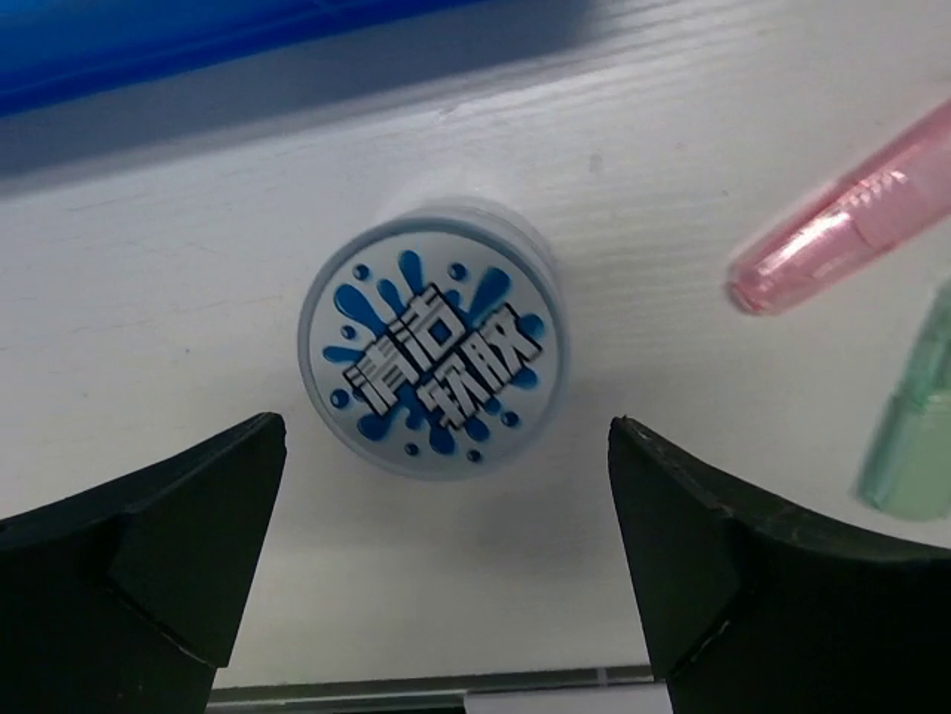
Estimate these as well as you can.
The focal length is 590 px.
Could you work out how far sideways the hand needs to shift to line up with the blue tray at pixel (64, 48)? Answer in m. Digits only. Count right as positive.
-0.102
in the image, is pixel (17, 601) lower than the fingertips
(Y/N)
Y.
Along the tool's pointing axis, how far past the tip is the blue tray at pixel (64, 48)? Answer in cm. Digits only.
7.9
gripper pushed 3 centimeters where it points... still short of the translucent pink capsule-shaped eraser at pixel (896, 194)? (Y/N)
Y.
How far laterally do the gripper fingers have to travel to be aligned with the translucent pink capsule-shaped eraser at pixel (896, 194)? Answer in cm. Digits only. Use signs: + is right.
13.7
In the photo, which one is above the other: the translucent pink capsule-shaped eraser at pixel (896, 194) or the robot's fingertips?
The translucent pink capsule-shaped eraser at pixel (896, 194).
